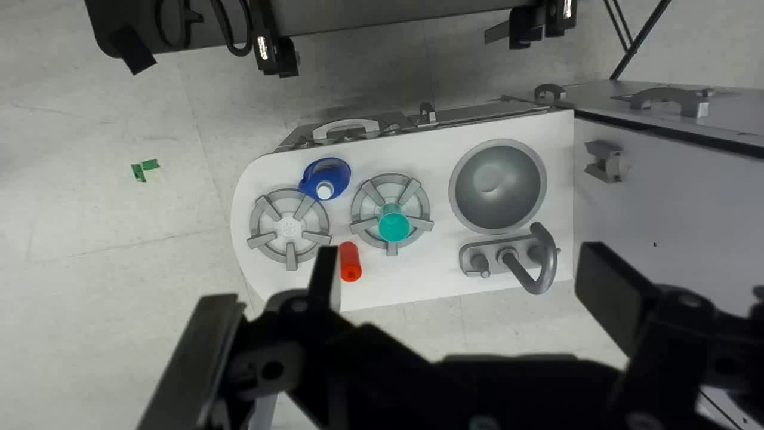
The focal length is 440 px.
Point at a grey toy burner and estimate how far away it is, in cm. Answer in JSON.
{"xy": [391, 187], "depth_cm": 72.0}
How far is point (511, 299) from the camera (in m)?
1.295
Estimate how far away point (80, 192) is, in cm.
114.3
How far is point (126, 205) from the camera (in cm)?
115.9
